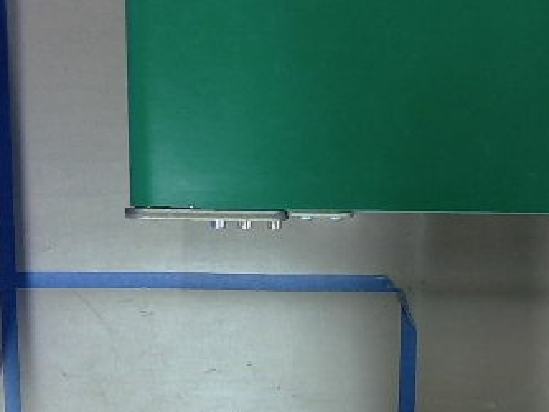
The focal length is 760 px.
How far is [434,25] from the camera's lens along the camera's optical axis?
14.87 inches

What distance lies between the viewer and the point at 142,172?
1.290 feet

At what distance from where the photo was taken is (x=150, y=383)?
46.7 cm

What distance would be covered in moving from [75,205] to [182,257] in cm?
7.0

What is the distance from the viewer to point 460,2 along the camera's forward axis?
37.6 centimetres

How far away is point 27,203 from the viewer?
47.2 cm

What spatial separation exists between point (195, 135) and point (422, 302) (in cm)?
16.8

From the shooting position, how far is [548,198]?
1.225ft

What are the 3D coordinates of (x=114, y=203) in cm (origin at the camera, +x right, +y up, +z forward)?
(-9.4, 0.1, 46.6)

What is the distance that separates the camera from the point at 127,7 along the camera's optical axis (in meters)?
0.394

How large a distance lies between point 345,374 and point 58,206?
0.649ft

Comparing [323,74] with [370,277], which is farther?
[370,277]

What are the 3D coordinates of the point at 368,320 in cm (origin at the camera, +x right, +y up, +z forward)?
(5.6, -6.9, 45.3)

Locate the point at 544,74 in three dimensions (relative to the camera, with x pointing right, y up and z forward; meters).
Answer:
(0.133, 0.065, 0.373)

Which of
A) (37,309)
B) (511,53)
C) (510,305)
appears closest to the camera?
(511,53)

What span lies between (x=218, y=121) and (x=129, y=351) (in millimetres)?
164

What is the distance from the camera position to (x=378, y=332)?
45.2 cm

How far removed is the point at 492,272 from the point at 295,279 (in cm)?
11.7

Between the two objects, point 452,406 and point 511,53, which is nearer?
point 511,53

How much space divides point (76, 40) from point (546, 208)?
282 mm

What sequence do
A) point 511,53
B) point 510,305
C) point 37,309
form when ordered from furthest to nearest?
point 37,309 → point 510,305 → point 511,53

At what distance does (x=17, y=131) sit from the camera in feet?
1.545

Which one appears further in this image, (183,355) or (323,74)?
(183,355)
